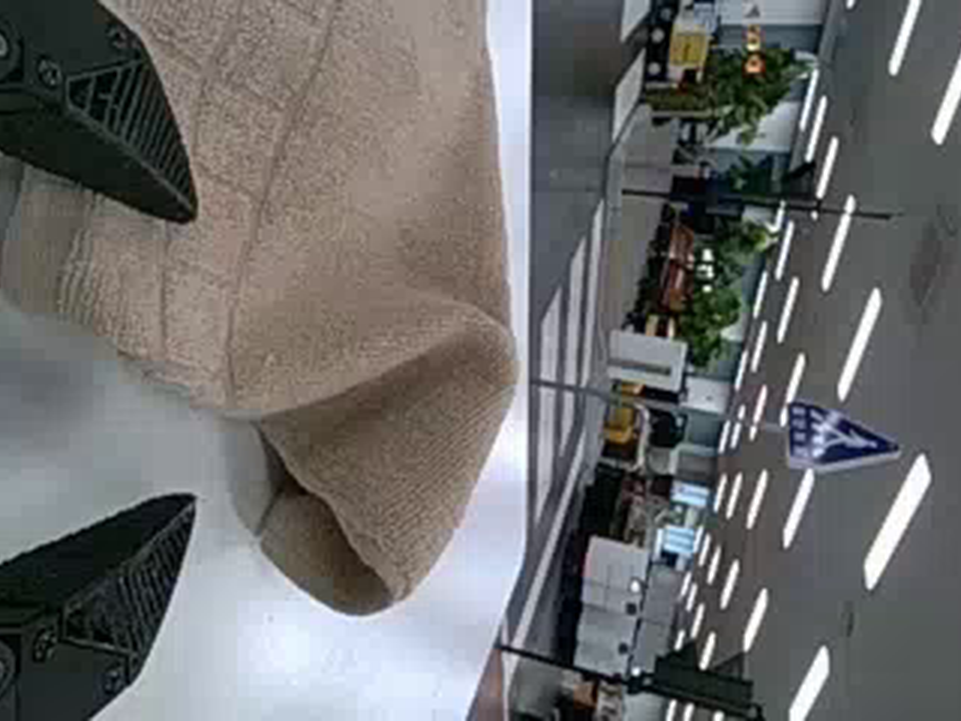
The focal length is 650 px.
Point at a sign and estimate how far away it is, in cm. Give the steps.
Location: (833, 443)
Endpoints: (788, 437), (884, 437)
Apparent span = 884 - 788 = 96 px
Physical span ~ 45.7 cm
Distance from the camera = focal length * physical span / apparent span = 650 * 45.7 / 96 = 309.4 cm
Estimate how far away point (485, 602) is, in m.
0.789
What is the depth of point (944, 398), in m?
4.399
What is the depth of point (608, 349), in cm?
783.8
